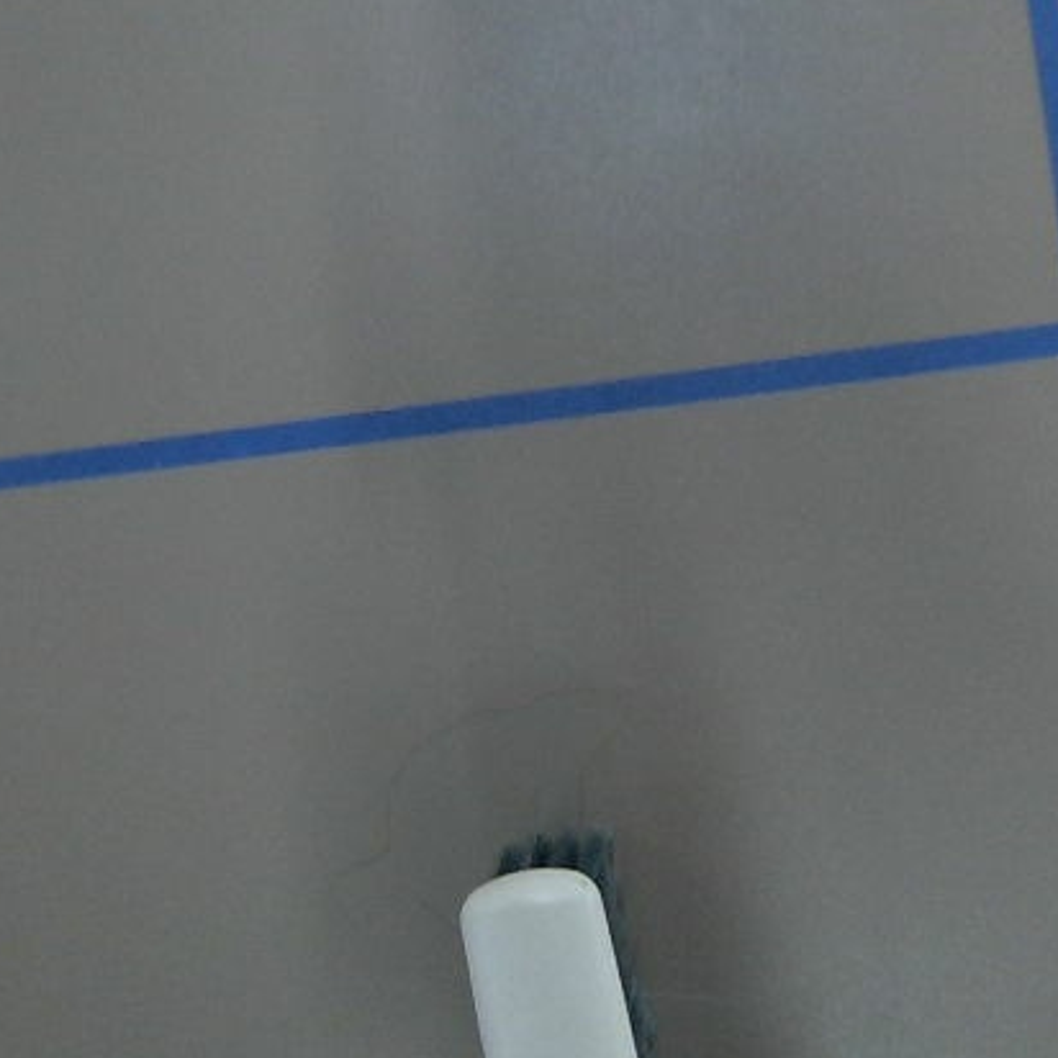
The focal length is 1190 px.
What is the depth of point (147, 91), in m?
0.399
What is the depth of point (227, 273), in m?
0.389
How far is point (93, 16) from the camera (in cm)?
40.4
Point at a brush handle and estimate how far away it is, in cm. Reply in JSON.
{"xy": [550, 1002], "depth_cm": 29.8}
